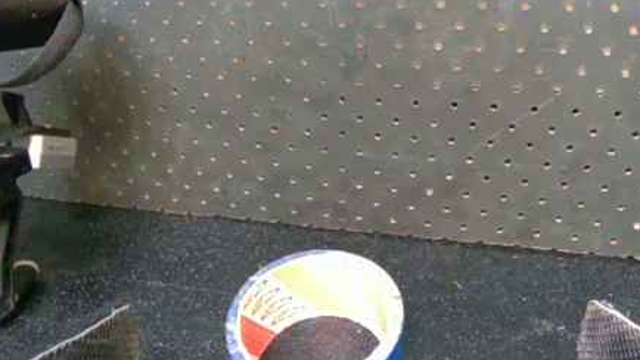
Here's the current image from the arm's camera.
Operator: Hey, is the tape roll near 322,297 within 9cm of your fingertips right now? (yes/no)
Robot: no
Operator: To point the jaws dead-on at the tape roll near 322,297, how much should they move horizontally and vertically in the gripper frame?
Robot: Move 0.03m left and 0.14m down.
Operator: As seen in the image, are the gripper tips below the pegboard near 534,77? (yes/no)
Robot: Yes.
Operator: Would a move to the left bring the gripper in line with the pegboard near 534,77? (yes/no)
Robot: no
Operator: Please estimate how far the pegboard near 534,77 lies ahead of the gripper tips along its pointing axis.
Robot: 0.23m from the fingertips.
